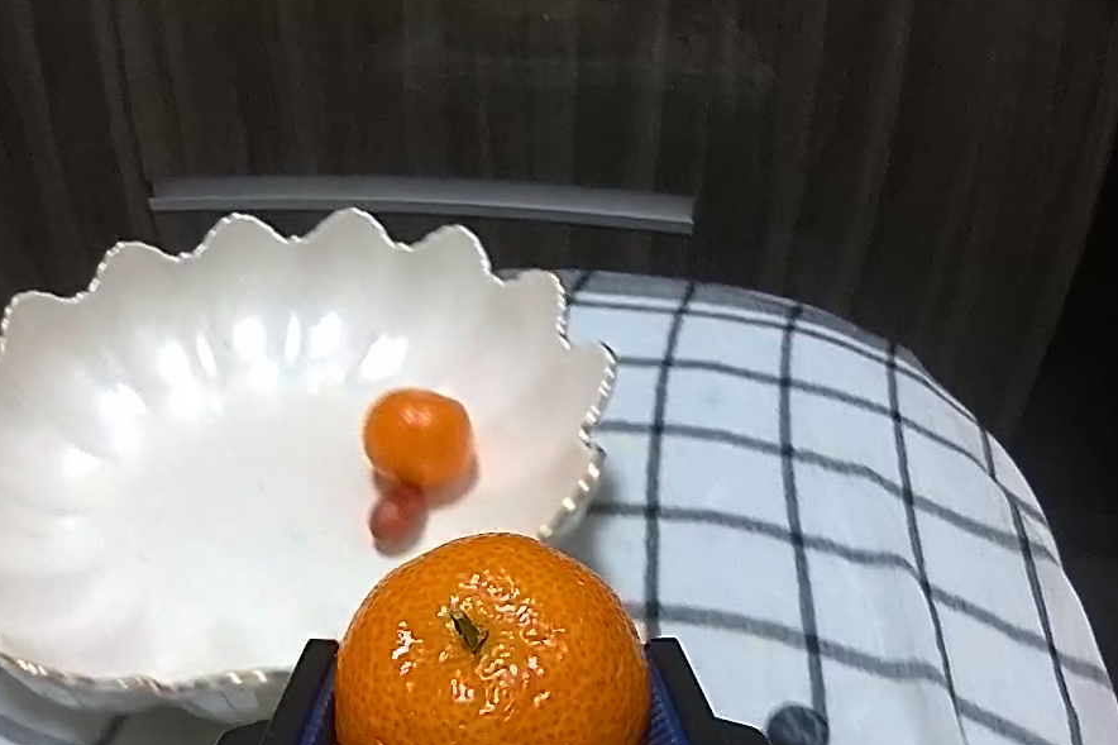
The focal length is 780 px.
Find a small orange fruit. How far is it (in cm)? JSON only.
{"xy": [419, 435], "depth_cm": 29.8}
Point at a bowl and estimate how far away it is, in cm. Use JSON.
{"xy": [138, 497], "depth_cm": 31.9}
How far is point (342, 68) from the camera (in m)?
0.671
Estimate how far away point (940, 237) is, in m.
0.656
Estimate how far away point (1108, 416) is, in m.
0.552
